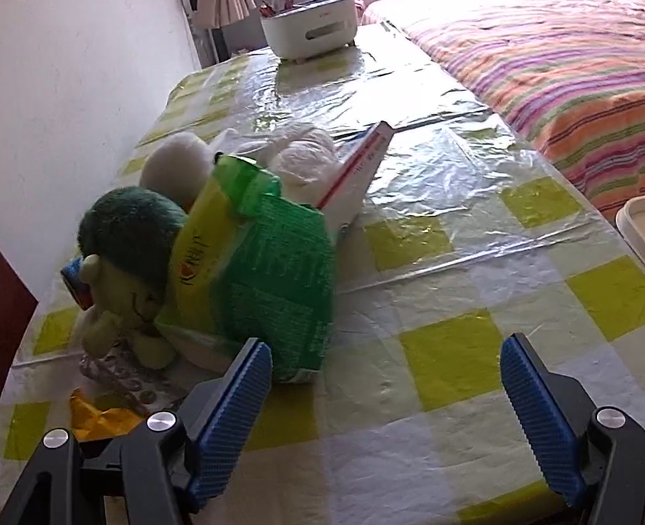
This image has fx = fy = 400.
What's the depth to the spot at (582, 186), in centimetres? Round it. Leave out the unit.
38
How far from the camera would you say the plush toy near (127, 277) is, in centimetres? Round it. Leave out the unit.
24
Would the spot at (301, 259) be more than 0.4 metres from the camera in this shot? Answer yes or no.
No
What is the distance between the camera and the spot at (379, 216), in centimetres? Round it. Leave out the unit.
32
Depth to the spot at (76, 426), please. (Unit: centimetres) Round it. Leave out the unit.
17
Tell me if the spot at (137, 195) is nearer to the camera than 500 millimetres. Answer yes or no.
Yes
